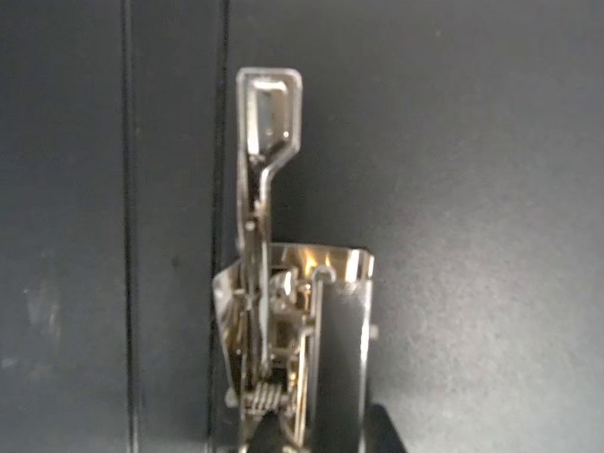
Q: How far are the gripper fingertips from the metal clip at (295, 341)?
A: about 0.023 metres
